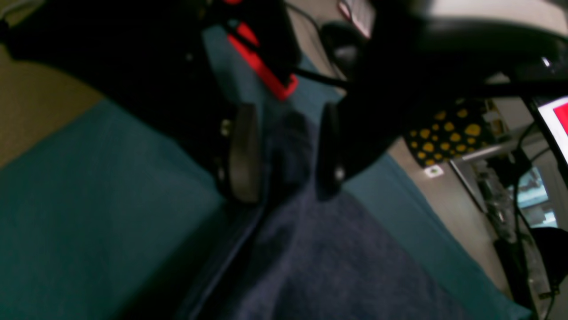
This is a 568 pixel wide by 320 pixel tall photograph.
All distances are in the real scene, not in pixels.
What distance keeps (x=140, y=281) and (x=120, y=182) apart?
3.5cm

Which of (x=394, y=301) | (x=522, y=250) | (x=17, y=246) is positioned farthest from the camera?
(x=522, y=250)

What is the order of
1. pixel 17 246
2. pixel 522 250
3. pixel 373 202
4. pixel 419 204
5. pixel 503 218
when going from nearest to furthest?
pixel 17 246, pixel 373 202, pixel 419 204, pixel 522 250, pixel 503 218

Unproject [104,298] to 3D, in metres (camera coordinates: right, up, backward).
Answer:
(-0.054, -0.042, -0.071)

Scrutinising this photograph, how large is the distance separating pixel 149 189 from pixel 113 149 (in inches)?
0.75

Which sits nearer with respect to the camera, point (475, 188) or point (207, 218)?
point (207, 218)

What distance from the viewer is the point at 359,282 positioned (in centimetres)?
15.3

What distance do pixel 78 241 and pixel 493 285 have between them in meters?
0.53

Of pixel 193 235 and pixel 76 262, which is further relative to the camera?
pixel 193 235

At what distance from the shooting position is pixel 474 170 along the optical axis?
72.3 cm

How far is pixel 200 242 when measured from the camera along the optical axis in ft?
0.32

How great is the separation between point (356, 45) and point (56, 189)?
0.29 metres

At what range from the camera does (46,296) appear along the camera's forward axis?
0.06 metres

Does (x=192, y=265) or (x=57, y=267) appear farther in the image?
(x=192, y=265)

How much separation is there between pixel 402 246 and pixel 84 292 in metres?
0.23

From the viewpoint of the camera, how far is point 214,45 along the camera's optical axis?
0.15 meters

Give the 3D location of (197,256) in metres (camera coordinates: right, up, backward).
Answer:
(-0.035, -0.039, -0.093)

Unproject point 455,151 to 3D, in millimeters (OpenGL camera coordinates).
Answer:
(262, 11, -360)

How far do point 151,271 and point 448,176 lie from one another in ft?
1.90

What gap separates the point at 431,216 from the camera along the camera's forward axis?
30.7 centimetres

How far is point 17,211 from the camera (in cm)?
6.5

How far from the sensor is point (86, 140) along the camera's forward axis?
85 mm

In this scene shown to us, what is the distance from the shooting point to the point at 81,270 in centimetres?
7.1
